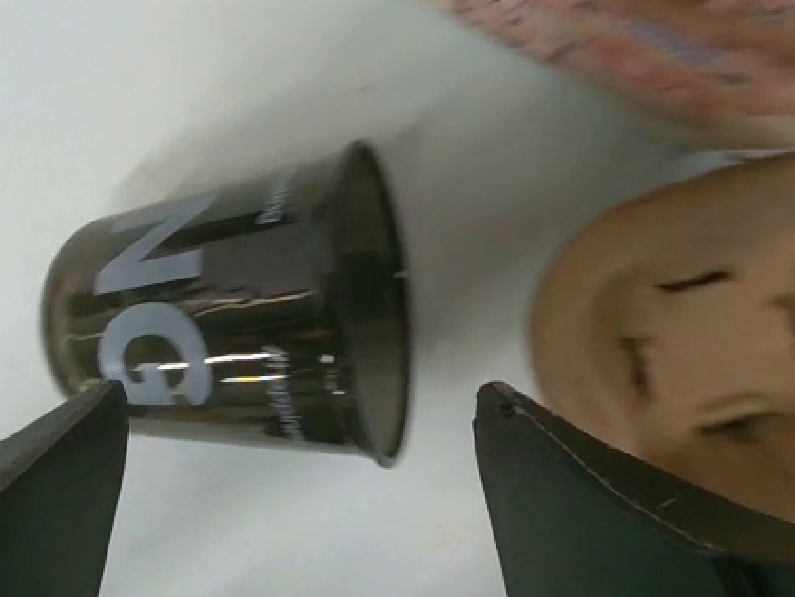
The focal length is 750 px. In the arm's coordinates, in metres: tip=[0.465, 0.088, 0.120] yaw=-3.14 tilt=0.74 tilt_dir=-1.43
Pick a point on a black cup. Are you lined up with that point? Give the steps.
Black cup: at (244, 307)
Where the gripper would land, going straight down: (310, 374)
Offset right in the image ≈ -0.016 m
Offset up in the image ≈ 0.015 m
Image right, in the arm's axes = (cos(yaw), sin(yaw)) = (cos(-3.14), sin(-3.14)) = (-1.000, -0.002)
Image up, in the arm's axes = (-sin(yaw), cos(yaw)) = (0.002, -1.000)
Move = offset right × image right + offset up × image up = -0.016 × (-1.000, -0.002) + 0.015 × (0.002, -1.000) = (0.016, -0.015) m
New position = tip + move = (0.465, 0.088) + (0.016, -0.015) = (0.481, 0.073) m
Distance to move = √(0.016² + (-0.015)²) = 0.022 m
Lined up (within 0.02 m)? 0.022 ≥ 0.02, so no
